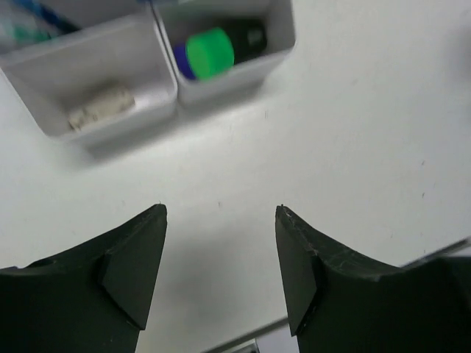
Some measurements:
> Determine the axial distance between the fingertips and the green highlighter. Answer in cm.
9.4
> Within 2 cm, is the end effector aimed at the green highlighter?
no
